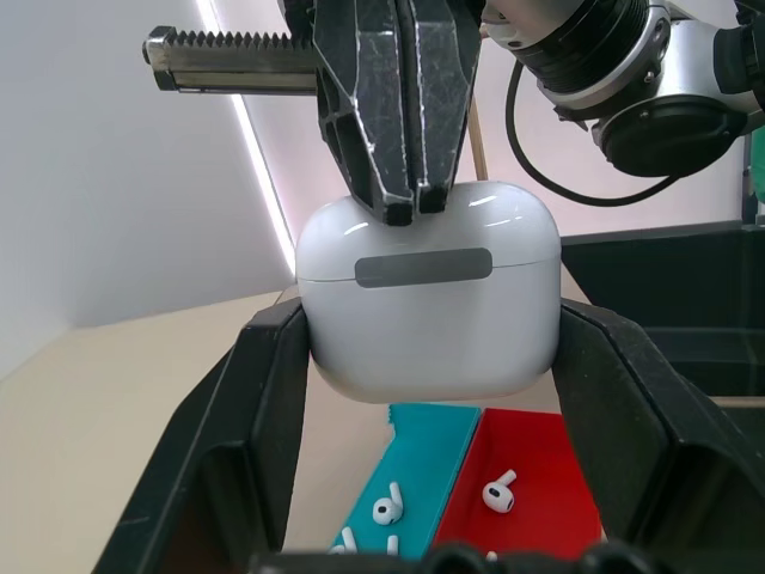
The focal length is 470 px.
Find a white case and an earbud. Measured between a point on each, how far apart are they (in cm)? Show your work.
White case: pixel (439, 307), depth ~ 8.7 cm
Earbud: pixel (497, 496), depth ~ 27.0 cm
Difference across the image ~ 12.9 cm
Depth difference = 27.0 - 8.7 = 18.3 cm
Total distance = sqrt(difference across the image**2 + depth difference**2) = sqrt(12.9**2 + 18.3**2) = 22.4 cm
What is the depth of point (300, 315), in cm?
9.3
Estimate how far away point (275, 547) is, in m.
0.071
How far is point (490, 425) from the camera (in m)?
0.310
